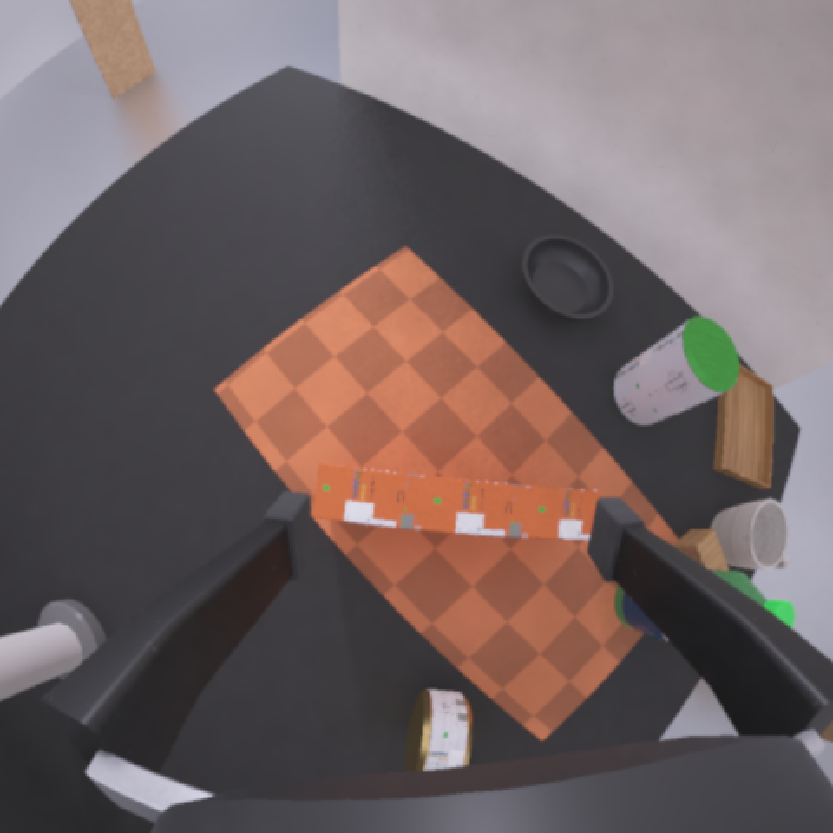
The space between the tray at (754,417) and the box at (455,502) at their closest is 0.208 m.
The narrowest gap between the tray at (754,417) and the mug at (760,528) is 0.036 m.
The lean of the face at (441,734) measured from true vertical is 55 deg.
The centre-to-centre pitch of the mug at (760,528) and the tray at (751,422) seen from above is 0.138 m.
